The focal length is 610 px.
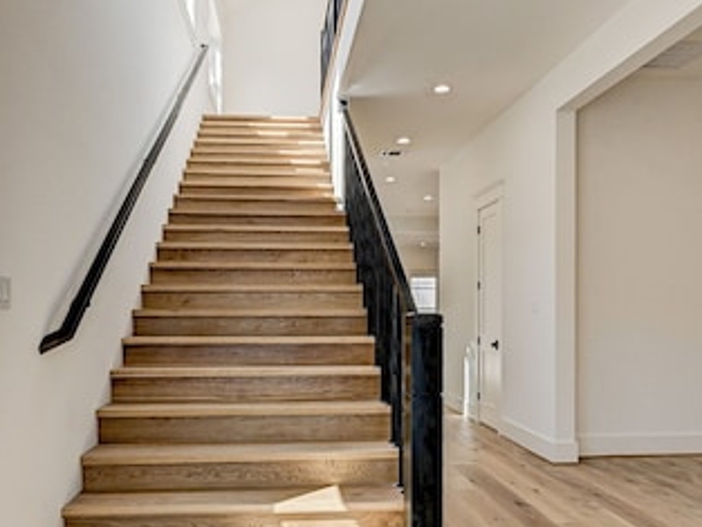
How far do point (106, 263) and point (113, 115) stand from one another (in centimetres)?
85

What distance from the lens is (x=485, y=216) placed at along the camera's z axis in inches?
245

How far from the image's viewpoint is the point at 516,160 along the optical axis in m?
5.36

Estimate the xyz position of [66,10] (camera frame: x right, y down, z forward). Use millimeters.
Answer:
(-1116, -976, 2396)

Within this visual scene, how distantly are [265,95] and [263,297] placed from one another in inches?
292

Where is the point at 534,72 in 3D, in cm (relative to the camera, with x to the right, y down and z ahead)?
(134, -139, 473)

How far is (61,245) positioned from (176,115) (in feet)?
7.63

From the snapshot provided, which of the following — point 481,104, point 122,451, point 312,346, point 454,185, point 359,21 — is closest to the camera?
point 122,451

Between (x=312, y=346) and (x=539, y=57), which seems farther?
(x=539, y=57)

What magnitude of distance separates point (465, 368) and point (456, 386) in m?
0.45

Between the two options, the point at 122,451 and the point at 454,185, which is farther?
the point at 454,185

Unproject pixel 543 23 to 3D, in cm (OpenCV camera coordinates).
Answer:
(116, -144, 393)

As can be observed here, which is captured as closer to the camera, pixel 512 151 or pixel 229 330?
pixel 229 330

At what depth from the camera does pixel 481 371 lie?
20.4 feet

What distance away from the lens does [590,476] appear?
407cm

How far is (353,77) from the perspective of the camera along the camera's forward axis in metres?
4.80

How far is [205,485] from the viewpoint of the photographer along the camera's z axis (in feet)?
8.12

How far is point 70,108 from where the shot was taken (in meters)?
2.42

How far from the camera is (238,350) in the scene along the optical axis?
3.31 meters

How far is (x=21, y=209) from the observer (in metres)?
1.93

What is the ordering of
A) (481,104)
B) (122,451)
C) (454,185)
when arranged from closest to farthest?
(122,451) < (481,104) < (454,185)

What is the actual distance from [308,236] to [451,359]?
3501mm

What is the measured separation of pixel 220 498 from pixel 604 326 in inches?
137
